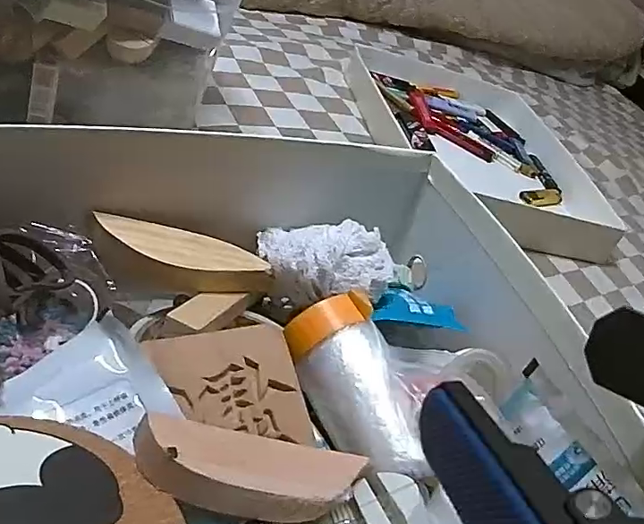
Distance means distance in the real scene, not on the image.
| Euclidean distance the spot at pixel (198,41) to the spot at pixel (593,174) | 636 mm |
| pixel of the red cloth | no red cloth in view |
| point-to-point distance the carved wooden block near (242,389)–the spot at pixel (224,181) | 120 mm |
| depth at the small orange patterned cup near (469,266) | not in this picture |
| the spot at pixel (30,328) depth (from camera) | 197 mm |
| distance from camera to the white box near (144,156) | 252 mm |
